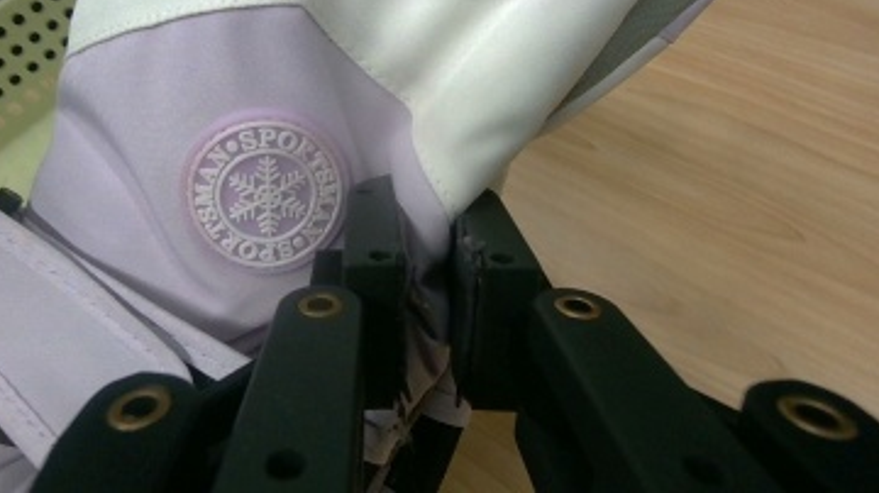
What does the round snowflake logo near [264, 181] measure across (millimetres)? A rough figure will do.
about 25 mm
